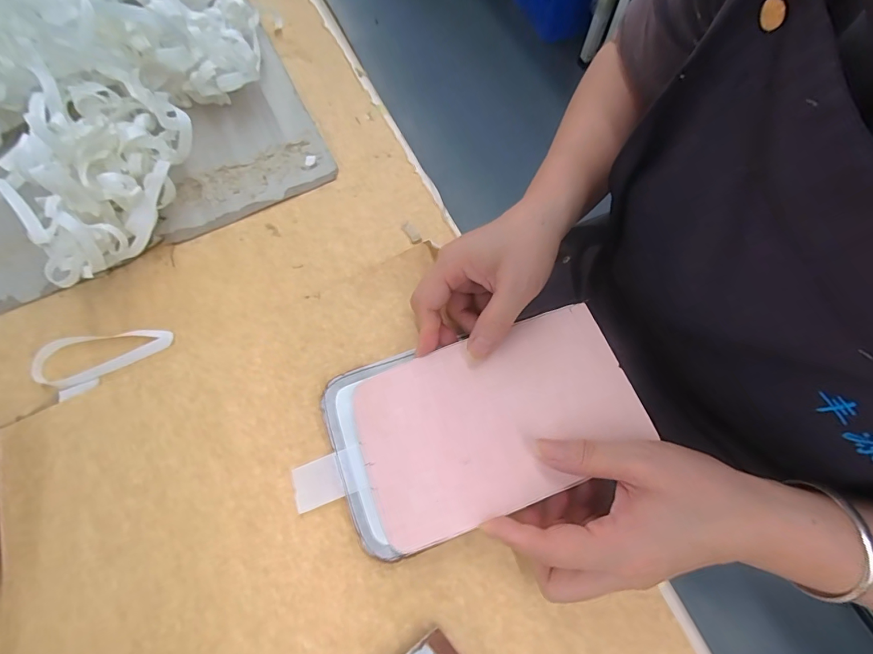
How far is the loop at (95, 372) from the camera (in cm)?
33.4
